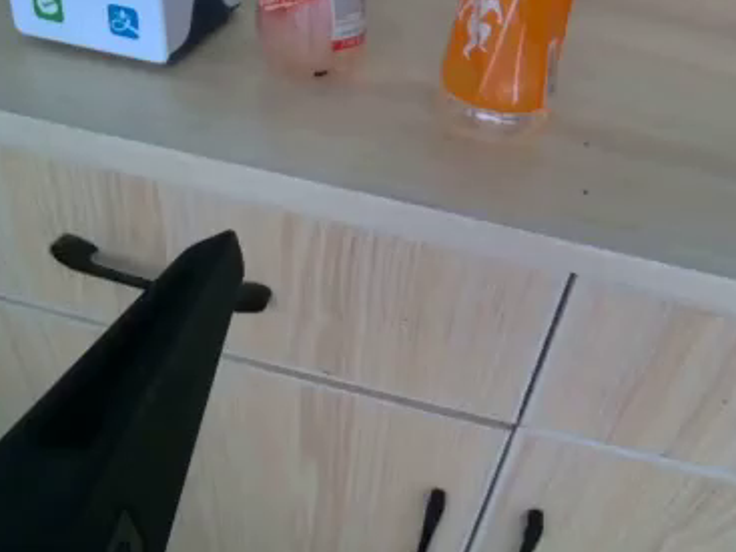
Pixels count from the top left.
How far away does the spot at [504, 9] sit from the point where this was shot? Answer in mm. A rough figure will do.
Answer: That's 316 millimetres.
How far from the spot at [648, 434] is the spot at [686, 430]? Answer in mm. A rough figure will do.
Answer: It's about 22 millimetres.
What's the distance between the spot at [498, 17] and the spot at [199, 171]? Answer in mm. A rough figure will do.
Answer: About 166 millimetres apart.
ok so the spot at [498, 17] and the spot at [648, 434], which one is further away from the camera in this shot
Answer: The farther one is the spot at [648, 434].
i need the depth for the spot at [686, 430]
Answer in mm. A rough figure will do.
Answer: 369 millimetres.
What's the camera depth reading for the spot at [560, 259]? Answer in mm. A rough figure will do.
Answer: About 305 millimetres.
